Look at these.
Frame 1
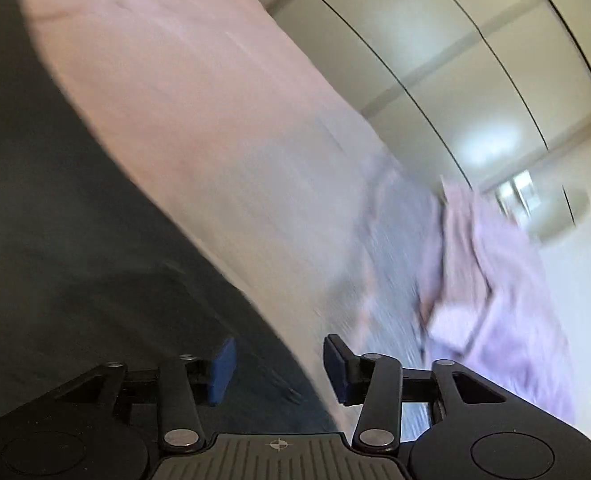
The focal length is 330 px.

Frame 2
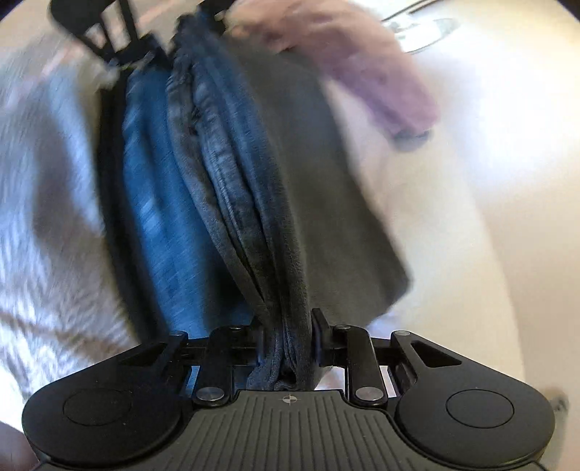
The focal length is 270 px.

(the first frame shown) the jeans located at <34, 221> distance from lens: 17 centimeters
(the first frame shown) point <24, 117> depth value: 20 centimeters
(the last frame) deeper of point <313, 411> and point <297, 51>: Point <297, 51>
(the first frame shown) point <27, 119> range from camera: 20 centimeters
